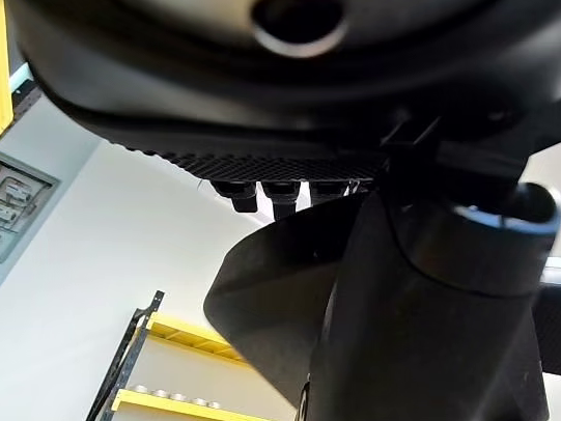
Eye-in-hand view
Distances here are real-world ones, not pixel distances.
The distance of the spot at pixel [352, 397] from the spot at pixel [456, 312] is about 3.0 cm.
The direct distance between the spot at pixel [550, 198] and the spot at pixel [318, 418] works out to 7.2 cm.
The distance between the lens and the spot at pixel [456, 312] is 5.8 cm.
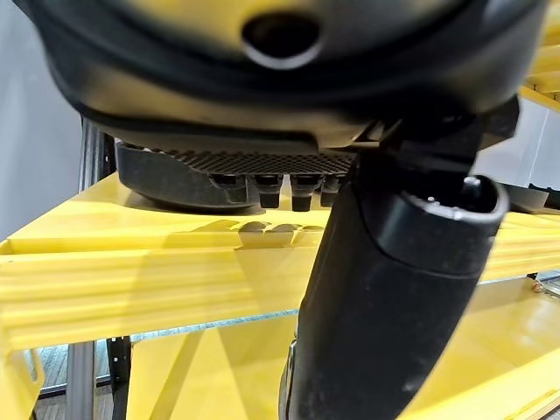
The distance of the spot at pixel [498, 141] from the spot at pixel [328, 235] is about 4.2 cm.
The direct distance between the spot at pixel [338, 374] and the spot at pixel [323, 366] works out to 0.4 cm.
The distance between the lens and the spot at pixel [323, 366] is 7.0 cm.
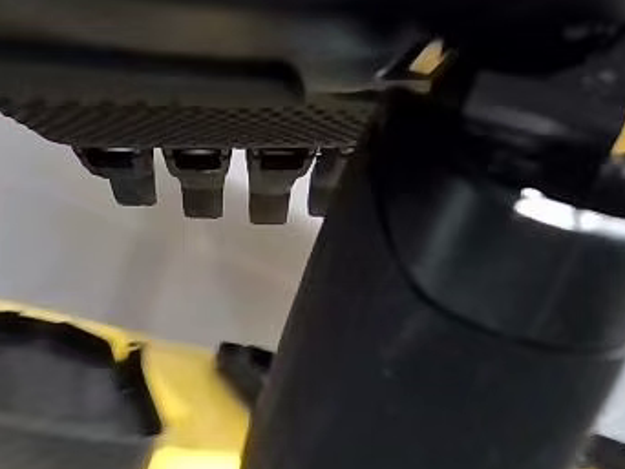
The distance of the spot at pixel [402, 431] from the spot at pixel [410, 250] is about 2.1 cm.
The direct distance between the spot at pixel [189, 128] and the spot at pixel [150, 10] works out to 3.5 cm.
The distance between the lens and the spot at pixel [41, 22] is 5.2 cm.
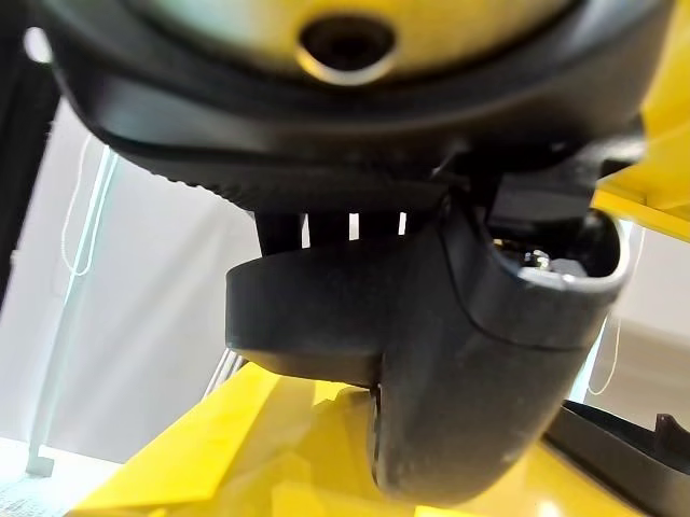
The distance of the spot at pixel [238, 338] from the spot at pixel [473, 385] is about 6.7 cm.
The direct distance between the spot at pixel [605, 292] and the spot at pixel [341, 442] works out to 9.4 cm.
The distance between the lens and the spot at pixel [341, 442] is 11.4 cm.
